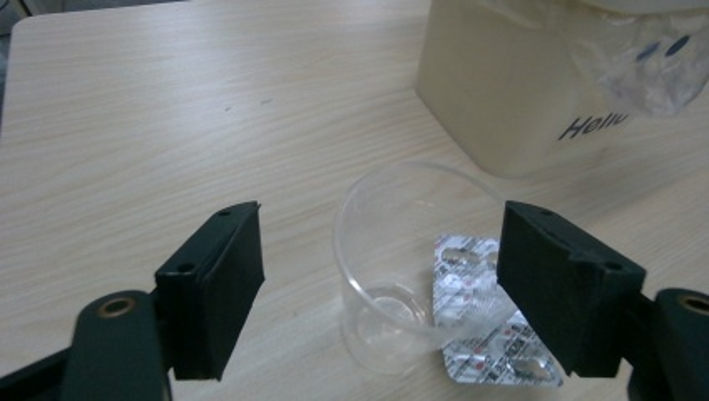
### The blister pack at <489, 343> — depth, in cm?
Somewhere near 18.8 centimeters.

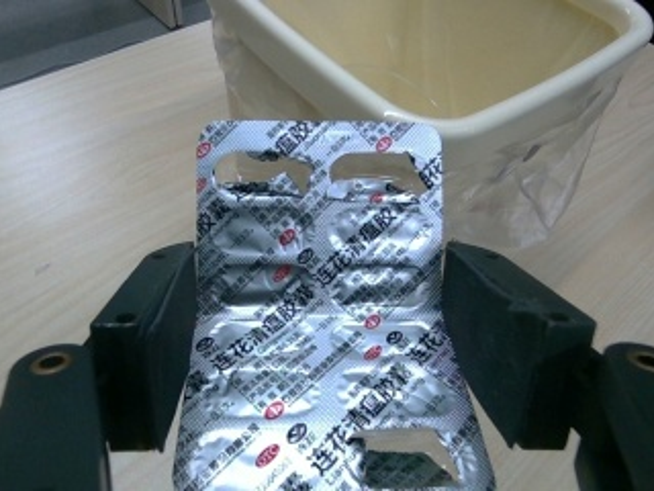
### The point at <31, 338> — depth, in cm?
Somewhere near 23.7 centimeters.

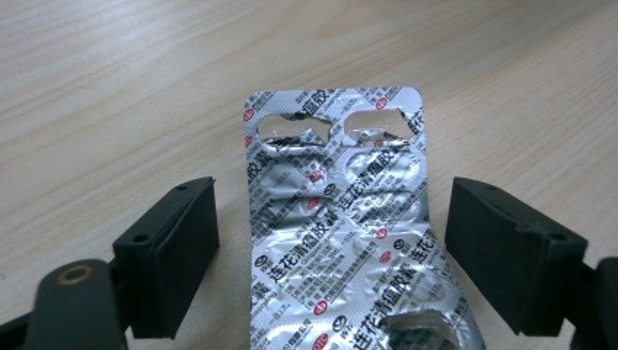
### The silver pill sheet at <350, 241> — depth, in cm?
Somewhere near 9.7 centimeters.

